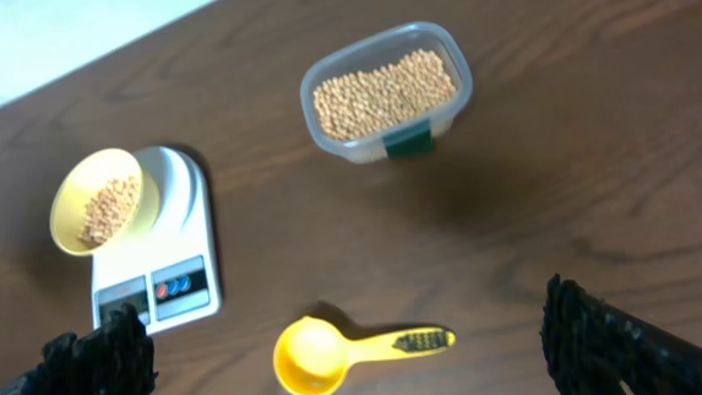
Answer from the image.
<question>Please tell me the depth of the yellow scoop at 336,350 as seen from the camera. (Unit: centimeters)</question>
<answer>Maybe 35.2 cm.</answer>
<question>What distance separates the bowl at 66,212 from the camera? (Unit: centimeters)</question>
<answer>About 42.7 cm.</answer>
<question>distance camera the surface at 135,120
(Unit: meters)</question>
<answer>The depth is 0.561 m.</answer>
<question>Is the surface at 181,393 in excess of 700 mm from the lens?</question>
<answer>No</answer>
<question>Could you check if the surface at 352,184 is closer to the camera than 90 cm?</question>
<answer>Yes</answer>
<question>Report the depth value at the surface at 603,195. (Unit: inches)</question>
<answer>The depth is 14.4 in.</answer>
